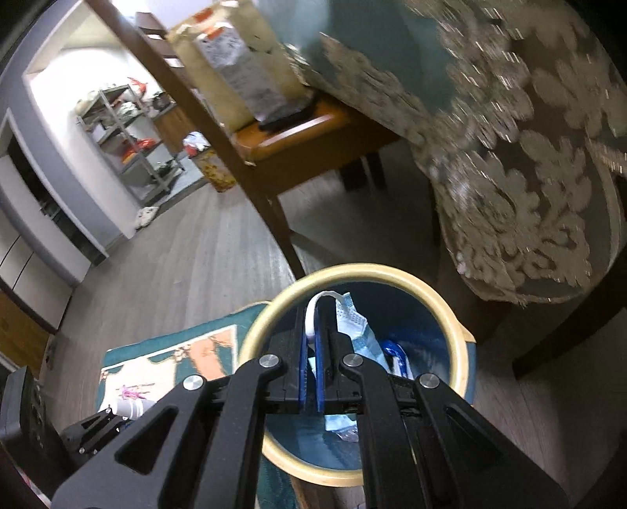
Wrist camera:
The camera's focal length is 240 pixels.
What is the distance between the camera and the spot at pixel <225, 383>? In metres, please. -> It's 0.071 metres away.
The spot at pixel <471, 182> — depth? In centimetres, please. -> About 12.7 centimetres.
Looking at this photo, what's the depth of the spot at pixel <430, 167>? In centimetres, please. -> Roughly 18.9 centimetres from the viewpoint.
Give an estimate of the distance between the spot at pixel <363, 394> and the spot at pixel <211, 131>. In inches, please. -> ~12.7 inches
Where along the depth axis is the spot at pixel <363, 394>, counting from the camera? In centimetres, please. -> It's 6.5 centimetres away.
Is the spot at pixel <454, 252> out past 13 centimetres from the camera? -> Yep
